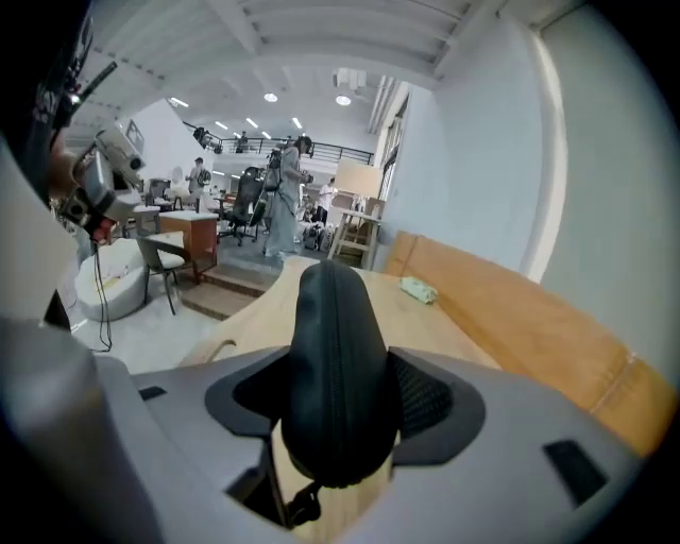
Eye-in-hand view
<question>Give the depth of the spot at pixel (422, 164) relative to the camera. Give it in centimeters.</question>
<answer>130.0 cm</answer>
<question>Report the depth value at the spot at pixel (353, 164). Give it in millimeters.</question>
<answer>2940 mm</answer>
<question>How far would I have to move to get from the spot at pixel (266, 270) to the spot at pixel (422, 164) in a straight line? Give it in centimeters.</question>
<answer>196.0 cm</answer>
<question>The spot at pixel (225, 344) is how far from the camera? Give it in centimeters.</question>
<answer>25.7 cm</answer>
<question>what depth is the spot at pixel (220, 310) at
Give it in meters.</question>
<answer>1.115 m</answer>
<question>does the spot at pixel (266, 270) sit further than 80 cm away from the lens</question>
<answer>yes</answer>
